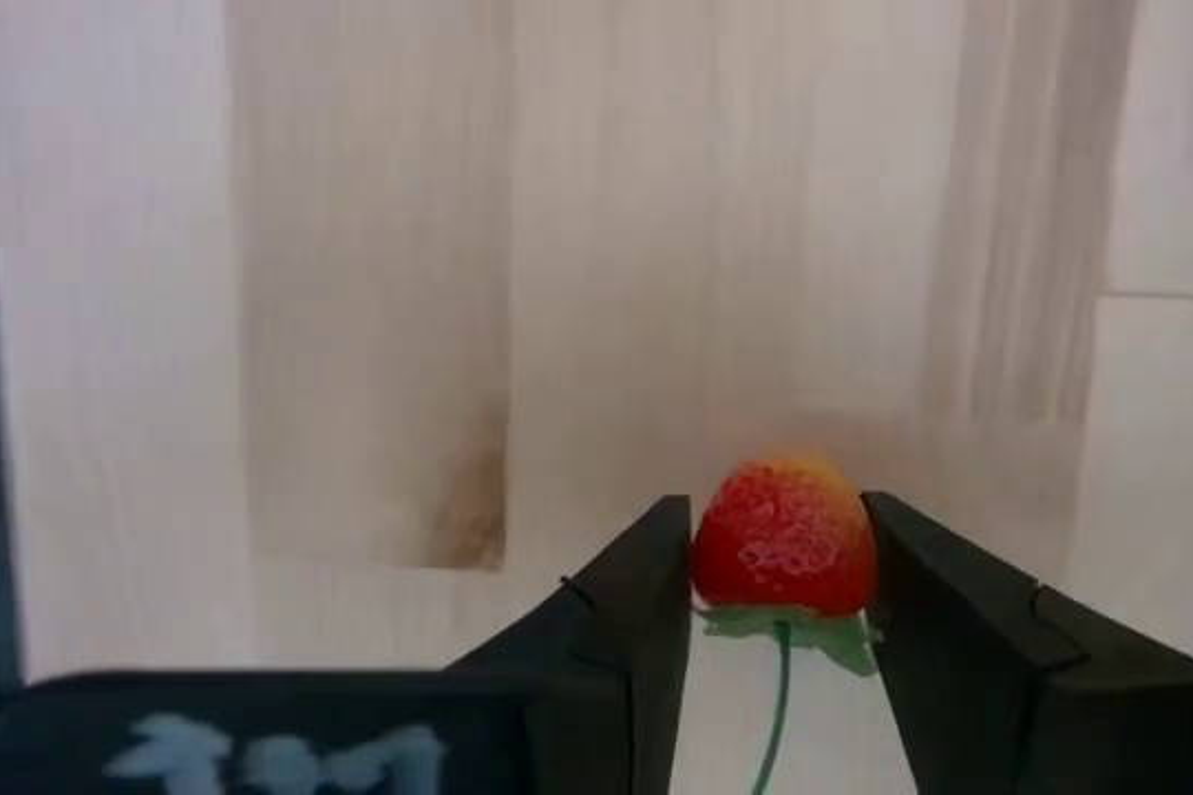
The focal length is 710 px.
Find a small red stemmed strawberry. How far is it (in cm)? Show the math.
Pixel: (783, 564)
Endpoints: (726, 635), (872, 592)
Size in the image = √((872 − 726)² + (635 − 592)²) = 152 px
Physical size ≈ 2.0 cm
Distance from the camera = focal length × physical size ÷ size in the image = 710 × 2.0 ÷ 152 = 9.3 cm
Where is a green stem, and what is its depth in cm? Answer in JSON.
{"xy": [783, 628], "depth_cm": 9.3}
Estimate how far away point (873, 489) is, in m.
0.116
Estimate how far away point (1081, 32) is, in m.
0.105
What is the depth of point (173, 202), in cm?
11.5
